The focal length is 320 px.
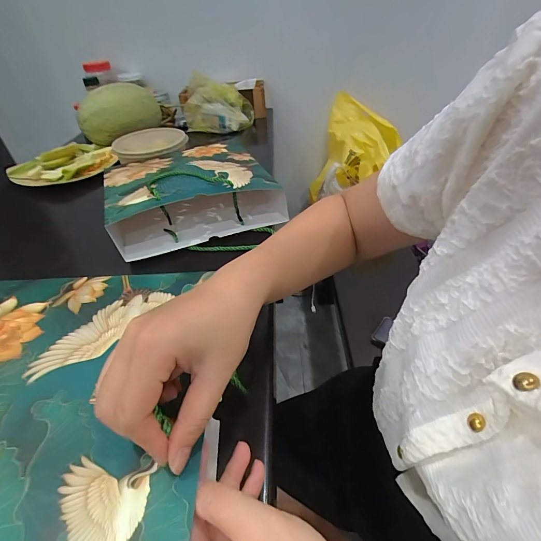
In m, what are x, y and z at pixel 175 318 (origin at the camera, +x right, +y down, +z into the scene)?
(-0.058, 0.030, 0.195)

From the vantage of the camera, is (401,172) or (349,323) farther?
(349,323)

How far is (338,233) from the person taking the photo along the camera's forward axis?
13.51 inches

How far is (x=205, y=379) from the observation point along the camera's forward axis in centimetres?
19.9

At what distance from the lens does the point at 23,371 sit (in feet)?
0.828

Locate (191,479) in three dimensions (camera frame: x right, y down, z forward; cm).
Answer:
(-4.8, 12.7, 19.4)

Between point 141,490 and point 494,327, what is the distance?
239 millimetres

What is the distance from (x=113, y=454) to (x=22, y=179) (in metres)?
0.699

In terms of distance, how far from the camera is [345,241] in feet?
1.177

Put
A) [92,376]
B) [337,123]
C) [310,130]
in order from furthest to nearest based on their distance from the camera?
[310,130] > [337,123] > [92,376]

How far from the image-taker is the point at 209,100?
827mm

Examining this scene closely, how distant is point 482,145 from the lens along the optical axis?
0.214 metres

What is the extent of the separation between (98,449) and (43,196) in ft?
2.044

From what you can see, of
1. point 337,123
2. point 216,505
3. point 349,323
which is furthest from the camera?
point 337,123

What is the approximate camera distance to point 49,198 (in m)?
0.655

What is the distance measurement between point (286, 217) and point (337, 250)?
0.187m

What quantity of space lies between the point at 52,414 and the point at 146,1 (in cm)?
70.1

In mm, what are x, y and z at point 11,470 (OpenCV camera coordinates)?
(-161, 124, 198)

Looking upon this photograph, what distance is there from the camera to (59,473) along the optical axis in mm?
197

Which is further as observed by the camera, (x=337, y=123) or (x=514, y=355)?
(x=337, y=123)

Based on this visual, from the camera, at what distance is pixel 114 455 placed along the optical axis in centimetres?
20.6

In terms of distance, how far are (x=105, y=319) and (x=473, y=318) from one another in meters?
0.293

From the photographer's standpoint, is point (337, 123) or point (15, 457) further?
point (337, 123)
